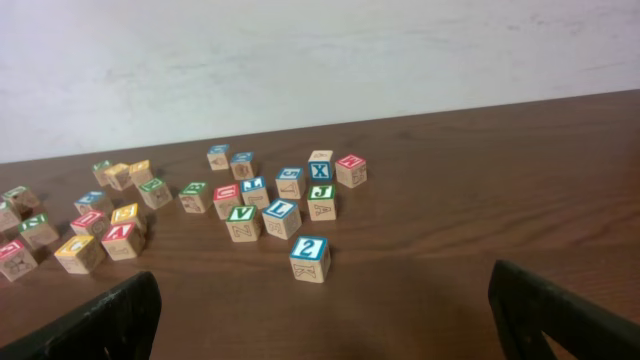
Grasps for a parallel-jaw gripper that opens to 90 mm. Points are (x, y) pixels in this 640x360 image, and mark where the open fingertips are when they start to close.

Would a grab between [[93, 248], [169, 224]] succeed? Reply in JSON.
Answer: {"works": false, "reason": "blocked"}

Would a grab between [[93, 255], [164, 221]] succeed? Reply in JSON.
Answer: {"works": false, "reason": "blocked"}

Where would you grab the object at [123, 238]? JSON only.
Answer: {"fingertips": [[124, 259], [146, 214]]}

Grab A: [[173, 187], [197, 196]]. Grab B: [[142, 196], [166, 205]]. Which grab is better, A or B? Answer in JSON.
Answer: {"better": "B", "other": "slips"}

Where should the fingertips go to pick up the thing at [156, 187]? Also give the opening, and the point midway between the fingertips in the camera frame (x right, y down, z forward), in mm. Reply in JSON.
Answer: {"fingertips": [[138, 196], [163, 209]], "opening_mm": 71, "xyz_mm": [-234, 34, 455]}

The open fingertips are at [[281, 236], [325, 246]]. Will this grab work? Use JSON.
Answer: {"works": false, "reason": "finger_hits_object"}

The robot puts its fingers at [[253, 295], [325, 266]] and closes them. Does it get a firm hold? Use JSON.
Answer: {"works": false, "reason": "finger_hits_object"}

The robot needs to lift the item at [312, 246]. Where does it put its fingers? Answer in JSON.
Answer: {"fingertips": [[287, 261], [339, 268]]}

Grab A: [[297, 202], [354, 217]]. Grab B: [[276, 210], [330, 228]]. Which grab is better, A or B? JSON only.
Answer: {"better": "A", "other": "slips"}

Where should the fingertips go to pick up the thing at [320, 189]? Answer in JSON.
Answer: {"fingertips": [[303, 209], [346, 207]]}

